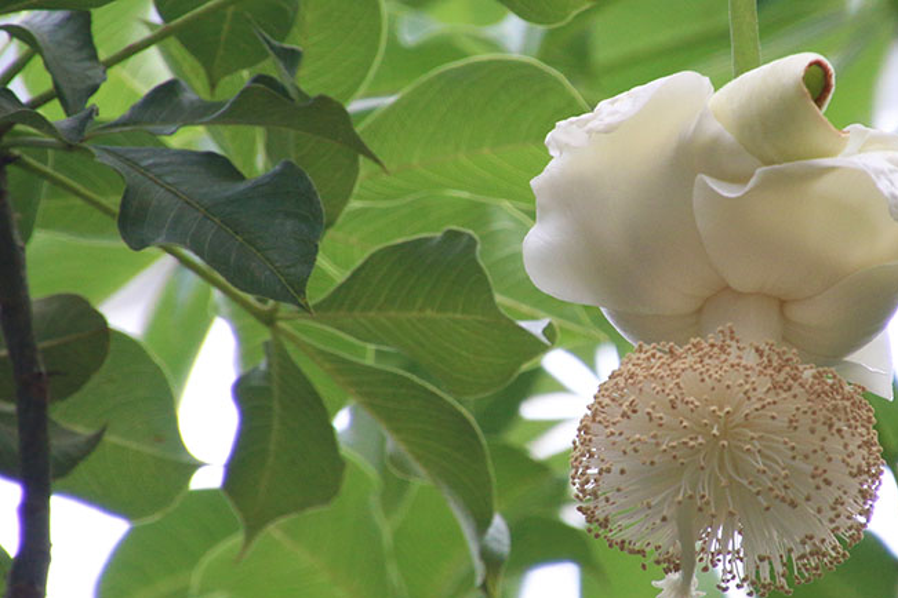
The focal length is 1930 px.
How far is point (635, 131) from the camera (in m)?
0.518
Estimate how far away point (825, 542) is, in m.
0.550
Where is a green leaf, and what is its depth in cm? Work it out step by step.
Pixel: (243, 110)
Edge pixels: (100, 127), (351, 121)
Apparent size = √((351 - 100)² + (127 - 121)²) = 251 px
Actual size ≈ 6.9 cm
Depth = focal length × actual size / apparent size = 1930 × 6.9 / 251 = 53.1 cm
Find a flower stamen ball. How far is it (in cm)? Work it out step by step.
Pixel: (726, 465)
Edge pixels: (574, 448), (877, 481)
Apparent size = √((877 - 574)² + (481 - 448)²) = 305 px
Actual size ≈ 8.6 cm
Depth = focal length × actual size / apparent size = 1930 × 8.6 / 305 = 54.4 cm
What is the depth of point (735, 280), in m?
0.536
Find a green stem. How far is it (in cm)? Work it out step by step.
Pixel: (168, 250)
Edge pixels: (22, 156), (273, 318)
Apparent size = √((273 - 22)² + (318 - 156)²) = 299 px
Actual size ≈ 9.2 cm
Depth = focal length × actual size / apparent size = 1930 × 9.2 / 299 = 59.4 cm
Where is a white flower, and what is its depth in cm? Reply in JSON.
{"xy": [744, 215], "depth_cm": 51.5}
